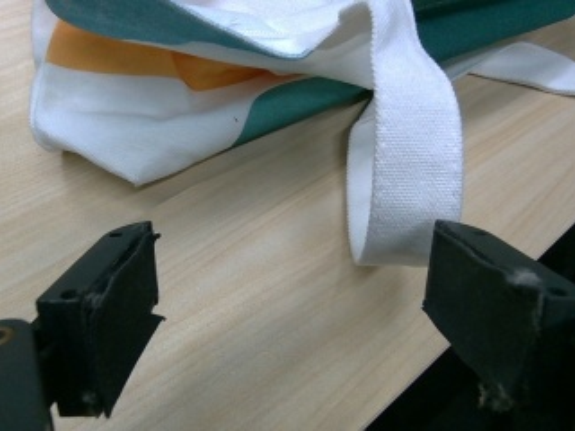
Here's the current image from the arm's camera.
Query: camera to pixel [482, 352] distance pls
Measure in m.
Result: 0.078 m.
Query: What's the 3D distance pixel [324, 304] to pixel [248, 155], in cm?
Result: 7.7 cm.
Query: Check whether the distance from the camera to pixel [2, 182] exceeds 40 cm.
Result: No.
